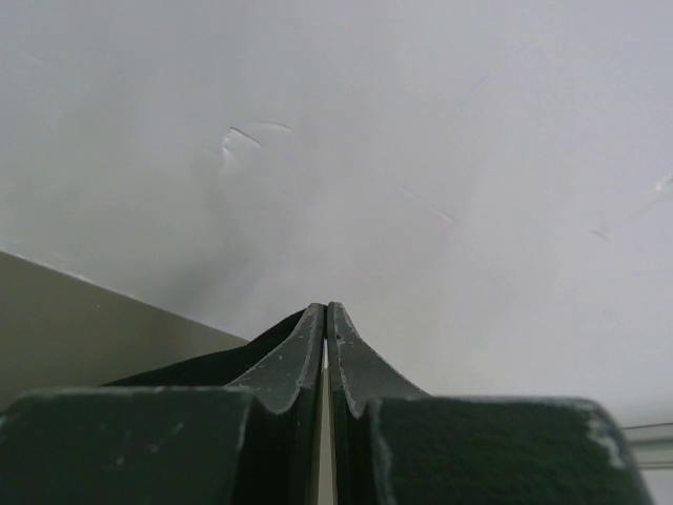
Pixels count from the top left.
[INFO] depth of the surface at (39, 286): 9.6 in
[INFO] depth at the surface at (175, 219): 7.9 in
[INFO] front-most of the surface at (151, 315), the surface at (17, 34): the surface at (17, 34)
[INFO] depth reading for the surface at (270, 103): 5.5 in
